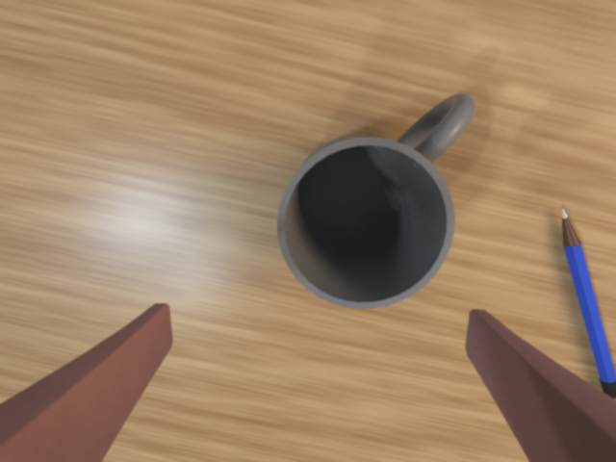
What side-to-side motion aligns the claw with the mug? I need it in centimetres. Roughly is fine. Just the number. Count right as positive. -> 3
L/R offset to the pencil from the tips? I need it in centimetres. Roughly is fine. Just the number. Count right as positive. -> 17
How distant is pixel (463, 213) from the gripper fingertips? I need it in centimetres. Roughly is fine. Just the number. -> 15
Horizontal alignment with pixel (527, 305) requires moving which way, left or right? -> right
